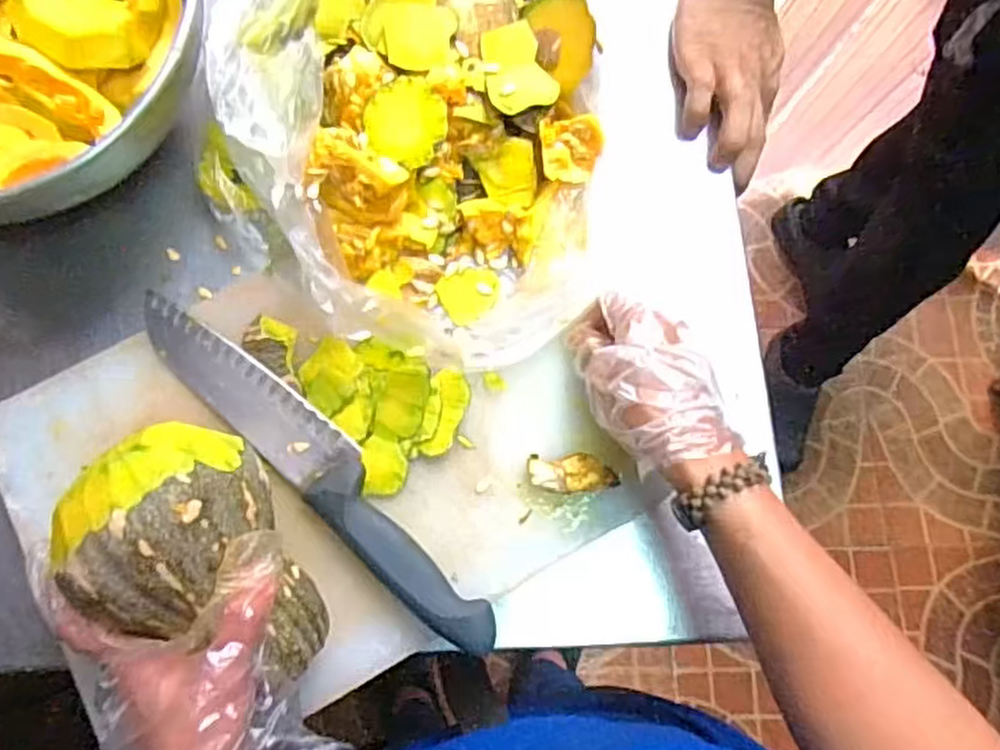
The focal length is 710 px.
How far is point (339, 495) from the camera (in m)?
0.422
